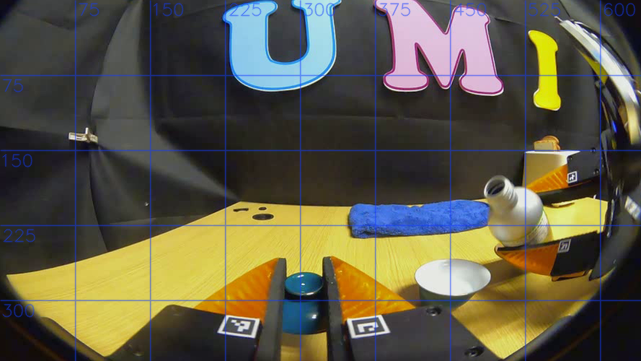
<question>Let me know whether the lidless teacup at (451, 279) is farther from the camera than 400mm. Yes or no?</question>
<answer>No.</answer>
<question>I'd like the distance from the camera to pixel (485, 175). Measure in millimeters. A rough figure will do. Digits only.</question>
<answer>565</answer>
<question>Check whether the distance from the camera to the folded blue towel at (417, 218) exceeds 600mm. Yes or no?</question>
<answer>No.</answer>
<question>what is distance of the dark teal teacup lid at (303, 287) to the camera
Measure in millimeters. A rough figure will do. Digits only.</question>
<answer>120</answer>
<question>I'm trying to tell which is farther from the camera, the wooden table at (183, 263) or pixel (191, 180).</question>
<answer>pixel (191, 180)</answer>
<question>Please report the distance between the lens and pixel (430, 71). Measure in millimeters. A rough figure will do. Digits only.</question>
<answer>485</answer>
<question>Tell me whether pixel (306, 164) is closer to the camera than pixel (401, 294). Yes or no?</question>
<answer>No.</answer>
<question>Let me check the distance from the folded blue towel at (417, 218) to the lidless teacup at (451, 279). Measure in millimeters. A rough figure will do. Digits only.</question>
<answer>279</answer>
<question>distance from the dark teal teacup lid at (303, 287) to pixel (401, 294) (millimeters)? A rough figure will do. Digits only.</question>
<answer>191</answer>
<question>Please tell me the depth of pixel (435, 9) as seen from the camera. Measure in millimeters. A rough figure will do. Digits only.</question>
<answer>406</answer>
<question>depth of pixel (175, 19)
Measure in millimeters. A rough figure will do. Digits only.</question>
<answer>434</answer>
